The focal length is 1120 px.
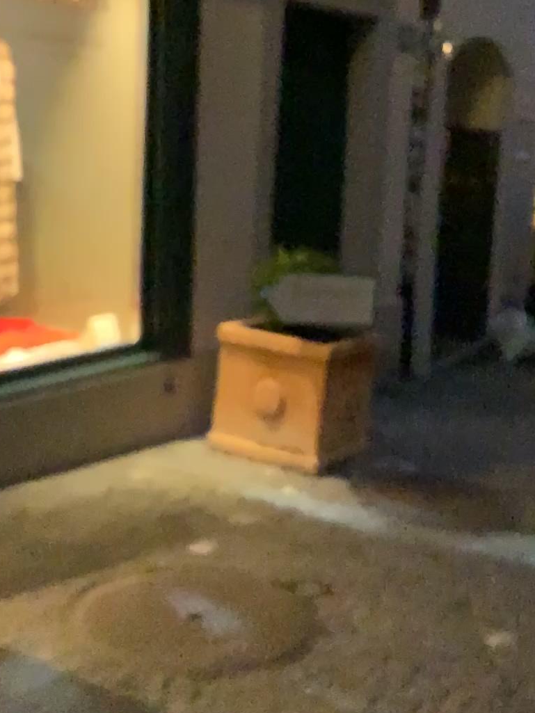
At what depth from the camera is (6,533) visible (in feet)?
12.7

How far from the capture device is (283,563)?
150 inches

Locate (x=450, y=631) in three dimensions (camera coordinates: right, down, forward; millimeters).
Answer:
(534, 797, 3304)

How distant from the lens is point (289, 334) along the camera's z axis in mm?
4994

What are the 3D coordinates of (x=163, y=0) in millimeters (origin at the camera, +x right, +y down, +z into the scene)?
(-434, -1477, 4589)

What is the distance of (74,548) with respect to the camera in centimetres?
379

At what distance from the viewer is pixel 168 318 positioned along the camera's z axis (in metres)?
5.02

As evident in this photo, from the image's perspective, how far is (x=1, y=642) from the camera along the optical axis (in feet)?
10.0

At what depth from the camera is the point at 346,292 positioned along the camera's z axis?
4947mm

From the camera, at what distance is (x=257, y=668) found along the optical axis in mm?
3001

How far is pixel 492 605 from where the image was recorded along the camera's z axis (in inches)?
139
